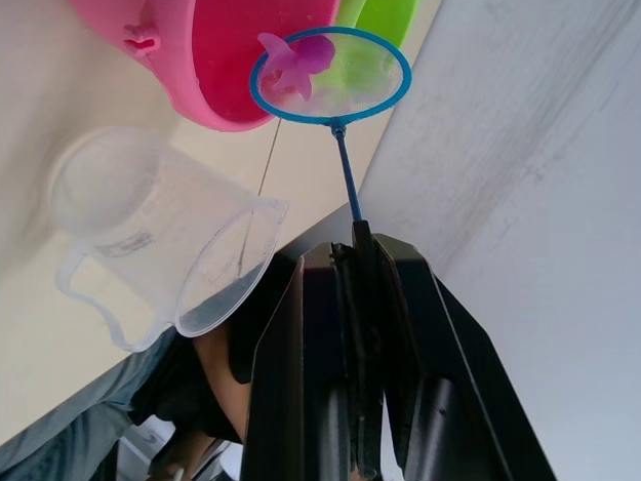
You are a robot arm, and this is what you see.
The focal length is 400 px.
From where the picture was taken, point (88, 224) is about 0.250m away.
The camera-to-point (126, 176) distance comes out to 0.248m.
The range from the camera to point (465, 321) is 0.066m.
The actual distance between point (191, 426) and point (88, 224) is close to 0.795m.
